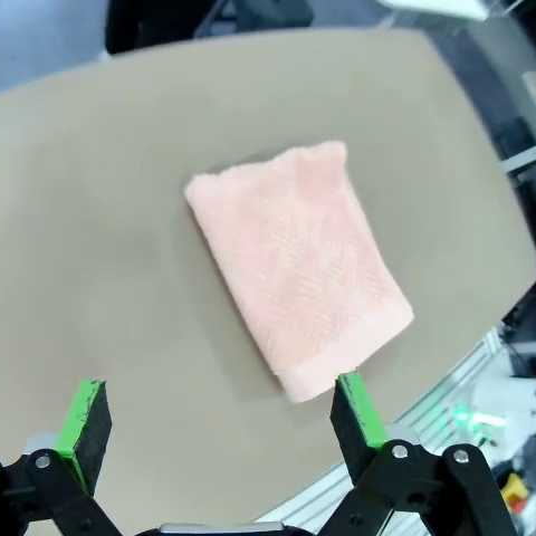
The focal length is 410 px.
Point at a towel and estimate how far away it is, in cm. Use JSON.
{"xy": [321, 302], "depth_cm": 42.2}
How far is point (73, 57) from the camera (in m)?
1.386
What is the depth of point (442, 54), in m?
2.155
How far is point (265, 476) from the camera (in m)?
0.430
